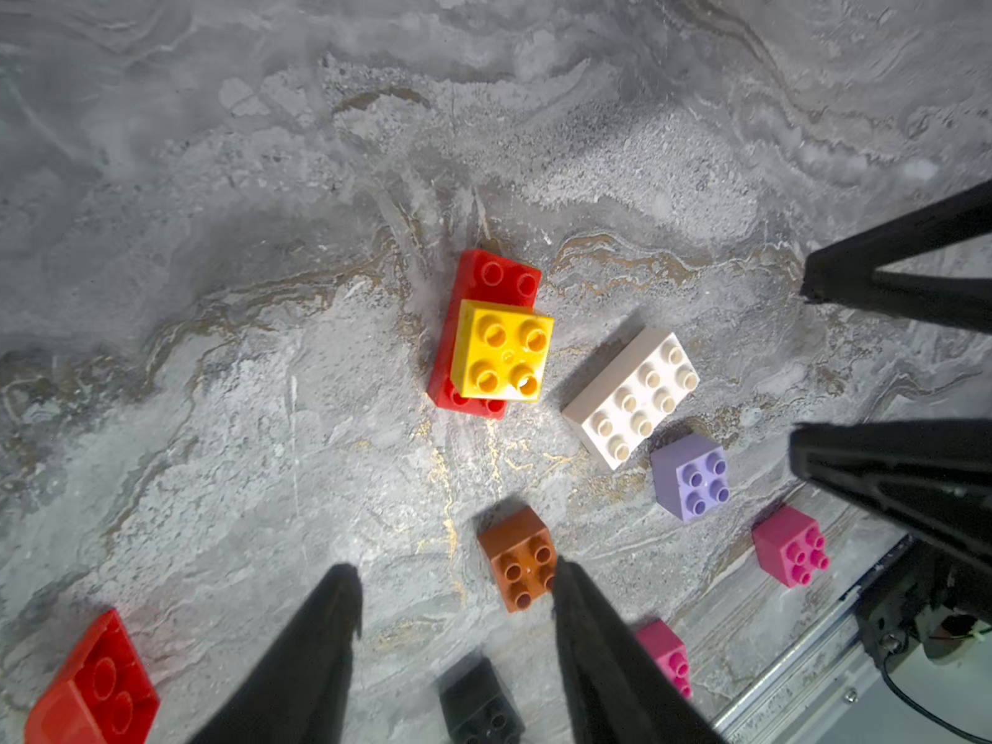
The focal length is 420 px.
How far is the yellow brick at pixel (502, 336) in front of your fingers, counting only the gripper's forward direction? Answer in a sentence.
The yellow brick at pixel (502, 336) is 0.077 m ahead.
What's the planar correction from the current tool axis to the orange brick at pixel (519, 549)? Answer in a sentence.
The sideways and vertical offset from the gripper's axis to the orange brick at pixel (519, 549) is 0.029 m right and 0.079 m down.
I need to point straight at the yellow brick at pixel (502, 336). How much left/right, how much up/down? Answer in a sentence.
I'd say 0.016 m right and 0.024 m up.
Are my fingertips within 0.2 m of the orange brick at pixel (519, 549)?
yep
